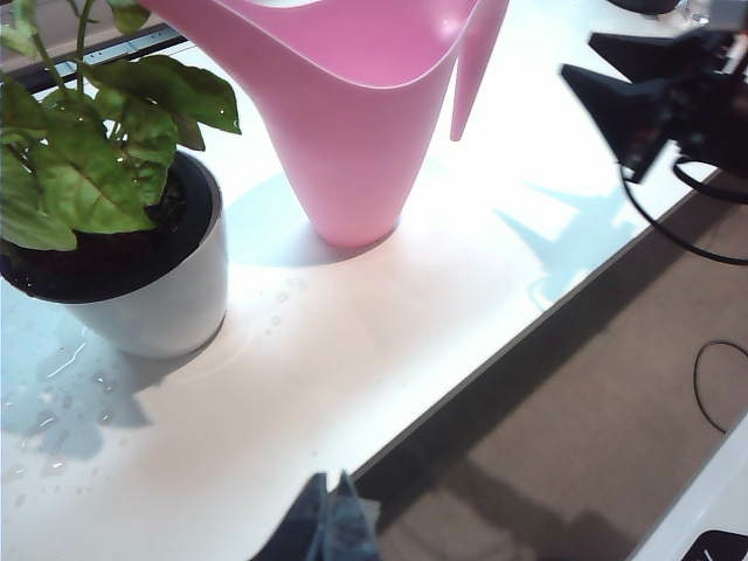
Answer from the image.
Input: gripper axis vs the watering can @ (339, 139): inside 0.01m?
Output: No
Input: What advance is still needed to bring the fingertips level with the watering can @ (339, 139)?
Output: 28.1cm
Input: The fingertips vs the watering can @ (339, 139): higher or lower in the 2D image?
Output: Lower
